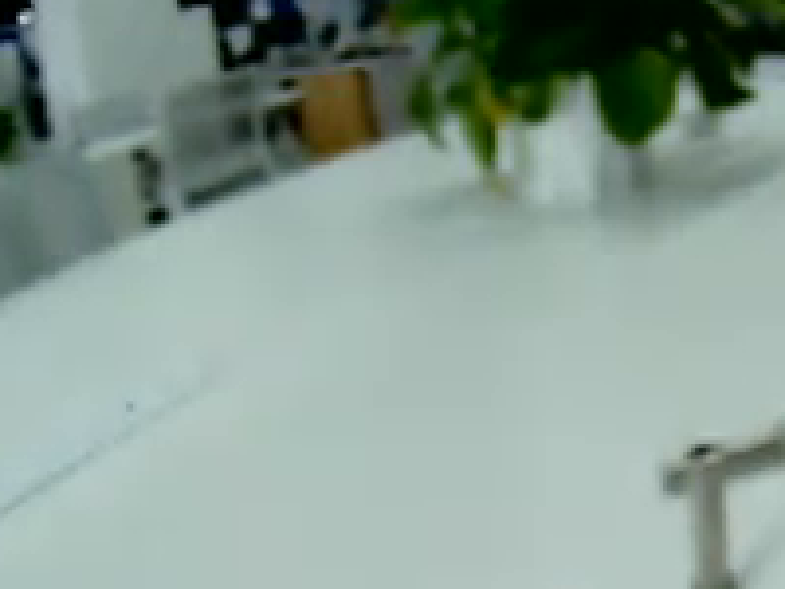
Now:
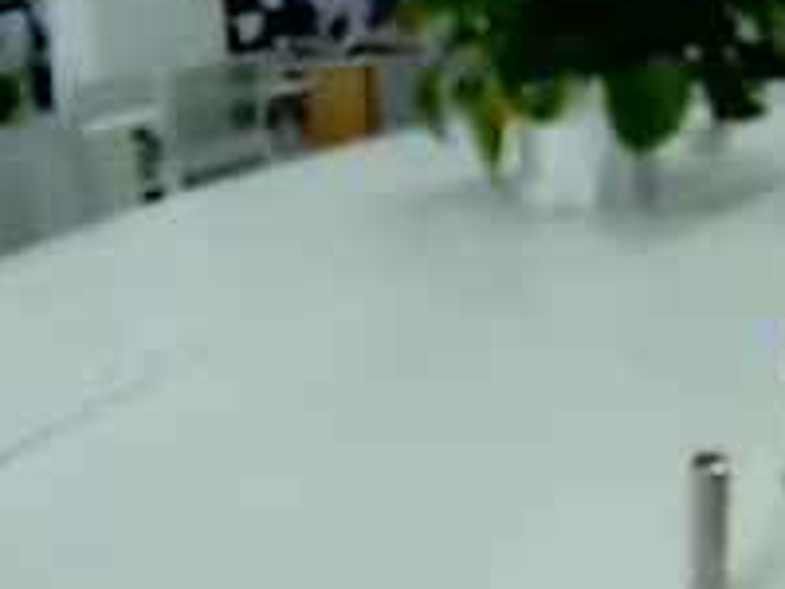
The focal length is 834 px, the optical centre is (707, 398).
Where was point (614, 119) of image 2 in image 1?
[605, 114]
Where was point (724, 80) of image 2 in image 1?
[711, 67]
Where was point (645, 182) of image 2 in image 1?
[640, 173]
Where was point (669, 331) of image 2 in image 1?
[668, 322]
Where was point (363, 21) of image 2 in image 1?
[353, 25]
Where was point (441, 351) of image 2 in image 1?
[449, 357]
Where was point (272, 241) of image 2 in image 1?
[278, 258]
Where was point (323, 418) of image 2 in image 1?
[339, 430]
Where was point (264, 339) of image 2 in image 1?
[277, 357]
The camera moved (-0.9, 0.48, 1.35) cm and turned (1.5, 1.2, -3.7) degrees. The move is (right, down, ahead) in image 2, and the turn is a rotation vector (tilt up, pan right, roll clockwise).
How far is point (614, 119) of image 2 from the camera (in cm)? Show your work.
Same point in image 1: (605, 114)
Lens distortion: too large to triangulate
Estimated depth ~ 67.3 cm
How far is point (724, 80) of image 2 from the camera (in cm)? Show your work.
Same point in image 1: (711, 67)
Lens distortion: too large to triangulate
Estimated depth ~ 74.3 cm
